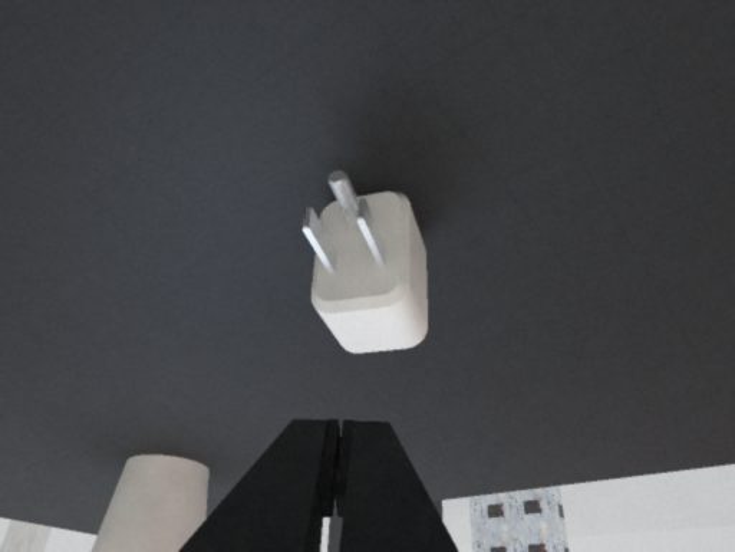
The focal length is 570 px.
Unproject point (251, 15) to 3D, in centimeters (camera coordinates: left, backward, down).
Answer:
(2.3, -11.3, -5.2)

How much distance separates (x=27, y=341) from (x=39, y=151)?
0.408 ft

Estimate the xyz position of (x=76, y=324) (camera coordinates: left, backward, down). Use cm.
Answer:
(11.5, -22.5, 1.9)

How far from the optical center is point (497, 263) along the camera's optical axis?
0.18 metres

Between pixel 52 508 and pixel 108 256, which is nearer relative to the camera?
pixel 108 256

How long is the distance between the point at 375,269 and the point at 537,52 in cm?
5.9

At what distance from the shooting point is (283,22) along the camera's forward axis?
0.374ft

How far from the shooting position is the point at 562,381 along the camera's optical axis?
25.3cm

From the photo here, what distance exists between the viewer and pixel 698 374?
242mm

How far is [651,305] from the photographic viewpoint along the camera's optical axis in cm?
19.7

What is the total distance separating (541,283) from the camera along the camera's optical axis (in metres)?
0.19

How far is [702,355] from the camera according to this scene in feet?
0.74

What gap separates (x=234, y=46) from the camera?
11.9cm

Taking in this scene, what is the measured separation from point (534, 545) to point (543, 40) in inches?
106.80

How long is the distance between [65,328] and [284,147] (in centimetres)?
14.3

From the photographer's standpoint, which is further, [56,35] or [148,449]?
[148,449]
